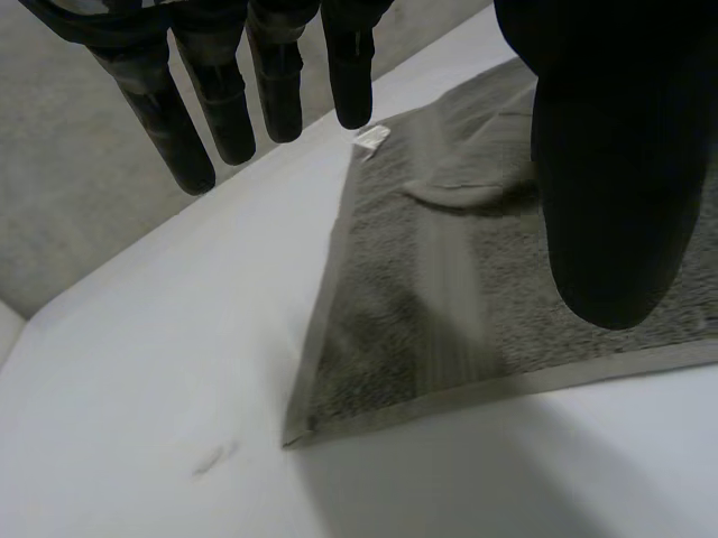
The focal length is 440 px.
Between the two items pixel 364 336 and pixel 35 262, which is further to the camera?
pixel 35 262

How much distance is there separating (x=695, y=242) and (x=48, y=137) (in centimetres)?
74.3

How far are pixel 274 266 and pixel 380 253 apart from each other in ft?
0.354

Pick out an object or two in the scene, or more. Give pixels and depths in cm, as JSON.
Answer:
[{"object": "white label", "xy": [373, 139], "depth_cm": 50.4}]

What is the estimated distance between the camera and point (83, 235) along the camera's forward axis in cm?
67.3

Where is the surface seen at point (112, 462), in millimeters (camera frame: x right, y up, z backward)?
(-149, -114, -262)

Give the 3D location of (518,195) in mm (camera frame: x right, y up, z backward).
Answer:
(99, 48, -275)

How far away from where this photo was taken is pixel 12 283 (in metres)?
0.656

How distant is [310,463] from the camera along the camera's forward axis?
19.3 centimetres

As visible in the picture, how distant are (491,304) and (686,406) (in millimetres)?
90

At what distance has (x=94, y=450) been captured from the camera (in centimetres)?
28.1

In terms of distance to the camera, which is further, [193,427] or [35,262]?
[35,262]

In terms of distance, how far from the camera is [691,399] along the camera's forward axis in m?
0.140

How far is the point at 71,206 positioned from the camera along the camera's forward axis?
65.4cm

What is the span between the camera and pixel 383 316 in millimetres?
248

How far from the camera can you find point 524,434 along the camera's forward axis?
6.19 inches

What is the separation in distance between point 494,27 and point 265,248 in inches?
20.01

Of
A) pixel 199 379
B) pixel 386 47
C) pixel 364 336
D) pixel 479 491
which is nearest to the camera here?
pixel 479 491
